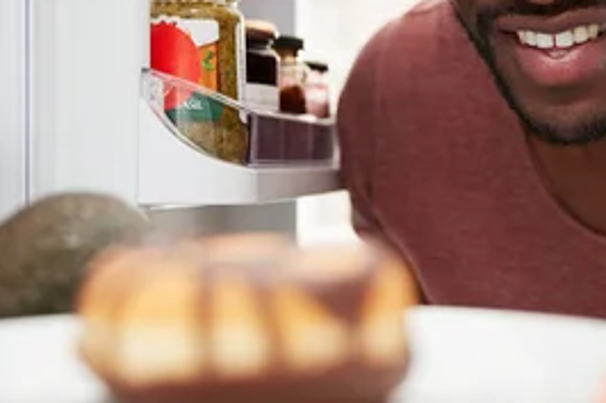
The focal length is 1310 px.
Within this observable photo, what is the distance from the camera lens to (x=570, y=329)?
1.95ft

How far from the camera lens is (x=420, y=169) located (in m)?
1.71

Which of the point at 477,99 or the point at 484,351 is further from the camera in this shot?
the point at 477,99

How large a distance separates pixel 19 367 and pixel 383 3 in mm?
4161

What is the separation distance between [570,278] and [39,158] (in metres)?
0.71

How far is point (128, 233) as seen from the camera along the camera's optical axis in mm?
746

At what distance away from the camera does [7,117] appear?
1.09m

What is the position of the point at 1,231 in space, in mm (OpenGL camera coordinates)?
(-168, -16, -754)

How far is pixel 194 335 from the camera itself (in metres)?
0.46

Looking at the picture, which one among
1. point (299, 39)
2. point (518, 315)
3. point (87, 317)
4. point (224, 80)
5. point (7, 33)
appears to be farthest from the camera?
point (299, 39)

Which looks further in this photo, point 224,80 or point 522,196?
point 522,196

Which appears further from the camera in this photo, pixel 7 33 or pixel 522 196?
pixel 522 196

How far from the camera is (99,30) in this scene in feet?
3.72

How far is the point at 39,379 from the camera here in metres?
0.55

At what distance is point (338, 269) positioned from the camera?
1.55ft

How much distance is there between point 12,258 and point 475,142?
3.40 ft

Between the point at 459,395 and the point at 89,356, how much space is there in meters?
0.14

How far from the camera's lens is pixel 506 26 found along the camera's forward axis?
1.45m

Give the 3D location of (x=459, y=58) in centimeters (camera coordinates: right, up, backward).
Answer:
(22, 20, -180)

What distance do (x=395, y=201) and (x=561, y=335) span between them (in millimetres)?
1125

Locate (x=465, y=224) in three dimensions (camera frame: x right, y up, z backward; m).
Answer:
(0.21, -0.03, -1.66)

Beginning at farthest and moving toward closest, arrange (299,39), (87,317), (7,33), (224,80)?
(299,39) > (224,80) > (7,33) > (87,317)

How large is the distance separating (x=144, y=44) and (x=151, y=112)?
60mm
